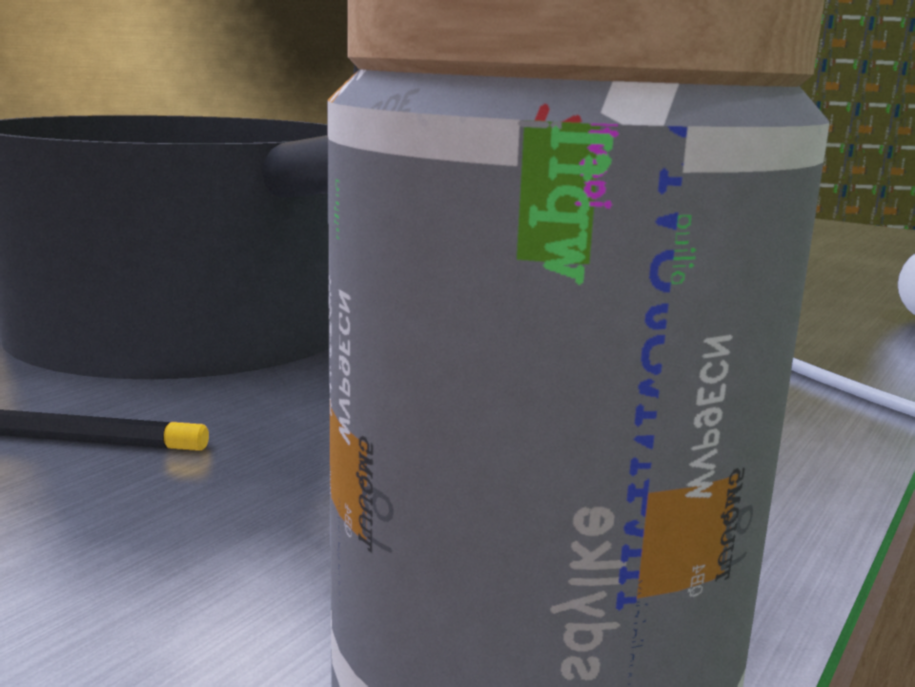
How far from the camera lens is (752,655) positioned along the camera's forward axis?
210 millimetres

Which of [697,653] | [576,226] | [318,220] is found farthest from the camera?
[318,220]

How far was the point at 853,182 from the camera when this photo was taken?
13.133 ft

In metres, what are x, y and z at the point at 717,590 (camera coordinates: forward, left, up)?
(0.145, -0.042, -0.039)

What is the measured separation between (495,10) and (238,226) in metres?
0.264

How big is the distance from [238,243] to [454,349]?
25.6cm

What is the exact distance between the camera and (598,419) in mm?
128

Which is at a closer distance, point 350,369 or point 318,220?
point 350,369

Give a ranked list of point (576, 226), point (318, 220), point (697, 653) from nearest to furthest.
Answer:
point (576, 226)
point (697, 653)
point (318, 220)

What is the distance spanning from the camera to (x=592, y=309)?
0.123 meters

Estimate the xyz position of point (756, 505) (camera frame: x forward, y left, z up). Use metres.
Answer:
(0.148, -0.049, -0.026)

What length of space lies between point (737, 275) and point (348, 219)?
0.058 meters

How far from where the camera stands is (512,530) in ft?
0.439

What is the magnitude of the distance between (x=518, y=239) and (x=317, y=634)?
129mm

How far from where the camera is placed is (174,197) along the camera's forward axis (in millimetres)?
350

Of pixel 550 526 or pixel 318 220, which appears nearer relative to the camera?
pixel 550 526

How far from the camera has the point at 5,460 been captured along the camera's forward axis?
29.4 centimetres

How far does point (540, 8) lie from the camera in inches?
4.56

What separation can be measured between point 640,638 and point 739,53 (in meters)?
0.087

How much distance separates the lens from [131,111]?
0.572 metres

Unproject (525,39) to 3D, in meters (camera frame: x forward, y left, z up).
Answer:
(0.117, -0.009, 0.039)

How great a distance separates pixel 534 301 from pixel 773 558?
0.164 metres
